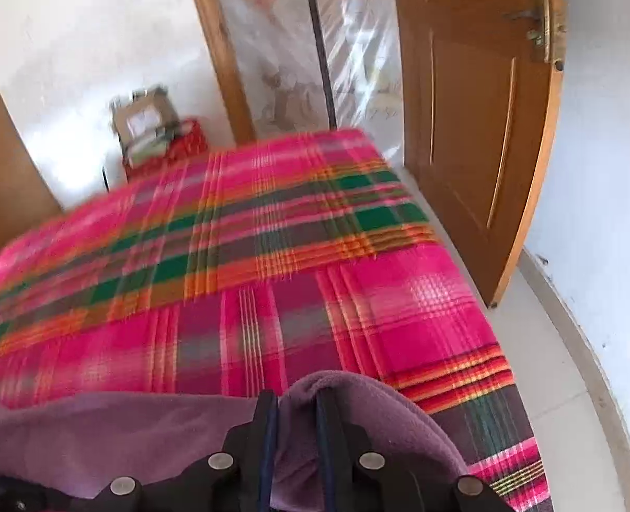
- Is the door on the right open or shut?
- It is open.
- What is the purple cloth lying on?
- A colourful plaid cloth
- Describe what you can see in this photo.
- A bed or table covered with a bright plaid cloth fills most of the view, with a purple cloth lying across the near end between the dark gripper fingers. Behind it are a brown box on top of something red, a wooden door and some clear plastic sheeting. The walls are white and the floor is pale tile.
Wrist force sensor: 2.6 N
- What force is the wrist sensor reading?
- The wrist force sensor reads 2.6 N.
- Let me know how far beyond the spot at (x=163, y=276) the cardboard box at (x=144, y=121) sits along the viewing direction. I need it in centimeters. Use a full sentence.
- The depth of the cardboard box at (x=144, y=121) minus the depth of the spot at (x=163, y=276) comes out to 71.4 cm.
